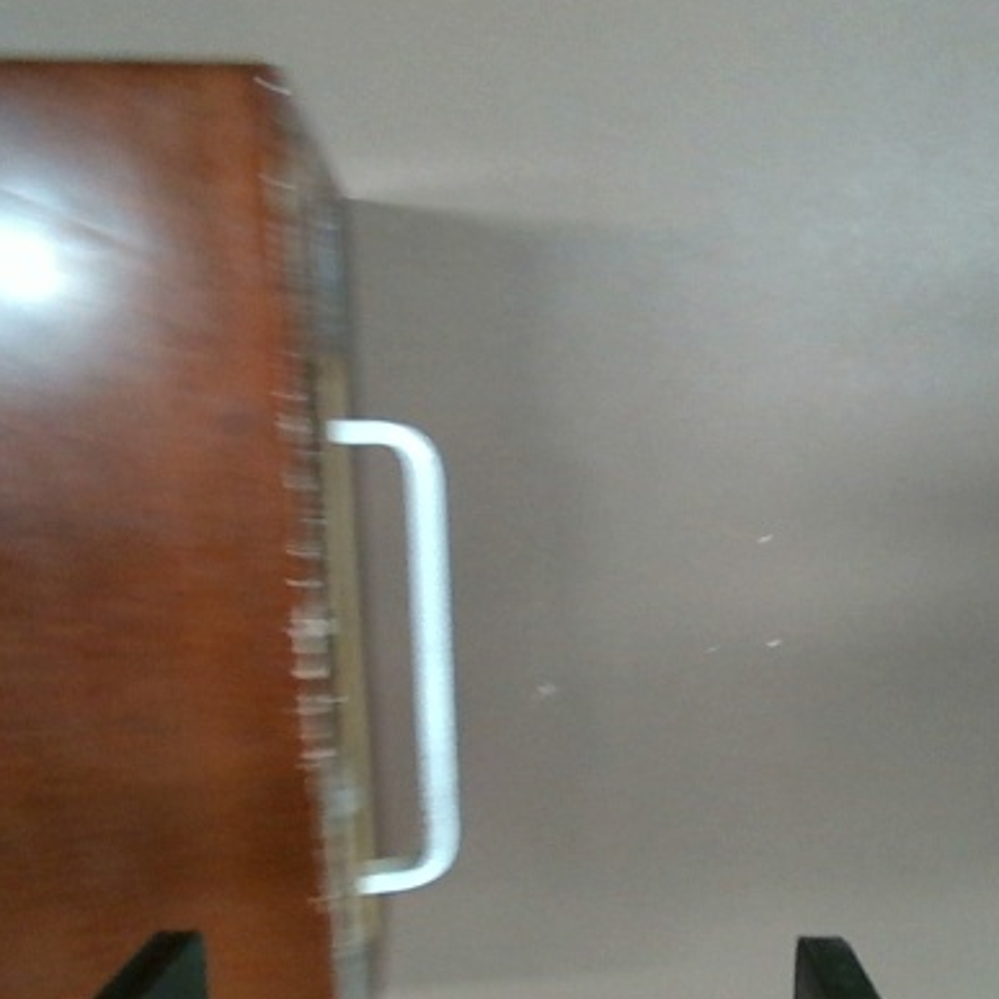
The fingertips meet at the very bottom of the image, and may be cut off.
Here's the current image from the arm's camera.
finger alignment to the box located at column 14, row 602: Left by 138 mm and up by 56 mm
